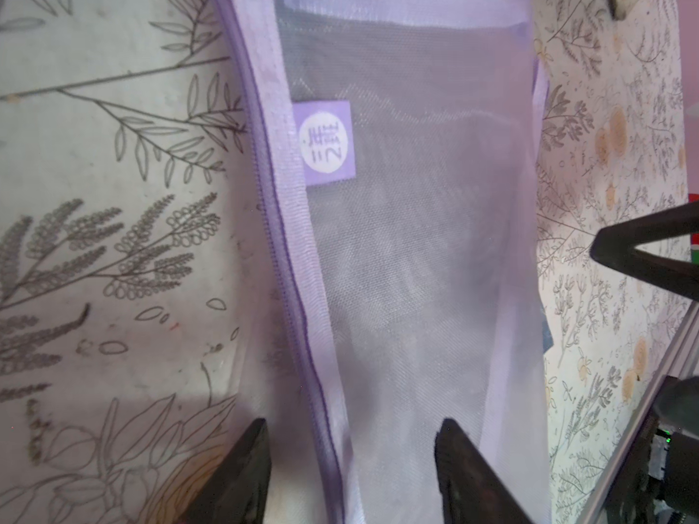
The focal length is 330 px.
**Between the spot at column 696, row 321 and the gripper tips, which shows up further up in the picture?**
The spot at column 696, row 321.

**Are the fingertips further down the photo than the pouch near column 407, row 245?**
Yes.

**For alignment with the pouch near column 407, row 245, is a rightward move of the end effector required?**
Yes.

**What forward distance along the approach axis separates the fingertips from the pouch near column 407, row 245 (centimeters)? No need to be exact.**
4cm.

